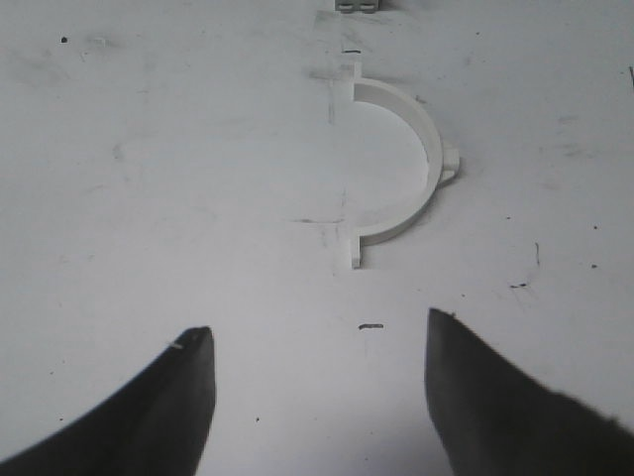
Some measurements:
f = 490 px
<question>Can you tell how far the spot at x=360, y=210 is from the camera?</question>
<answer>approx. 33.6 cm</answer>
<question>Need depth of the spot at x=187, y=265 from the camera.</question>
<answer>approx. 32.6 cm</answer>
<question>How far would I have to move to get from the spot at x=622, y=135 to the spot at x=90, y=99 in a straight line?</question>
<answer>approx. 39.1 cm</answer>
